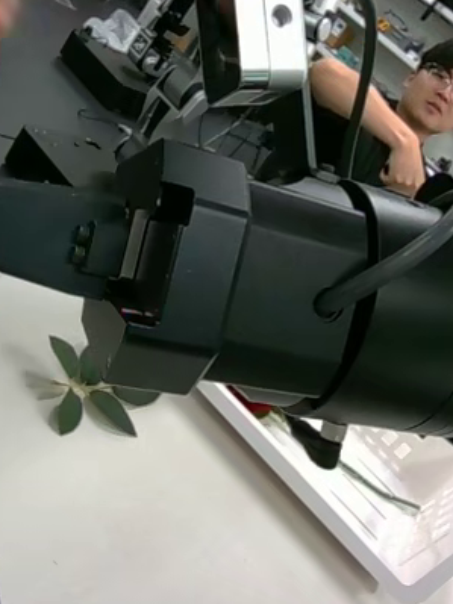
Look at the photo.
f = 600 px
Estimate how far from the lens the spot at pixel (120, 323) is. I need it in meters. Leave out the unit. 0.140
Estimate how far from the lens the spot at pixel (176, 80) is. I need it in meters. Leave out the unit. 2.221
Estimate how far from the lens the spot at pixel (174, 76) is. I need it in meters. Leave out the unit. 2.222
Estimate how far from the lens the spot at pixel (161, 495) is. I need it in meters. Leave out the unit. 0.542
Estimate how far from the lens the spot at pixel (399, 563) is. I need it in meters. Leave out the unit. 0.640
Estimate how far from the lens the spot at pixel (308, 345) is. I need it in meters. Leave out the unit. 0.168
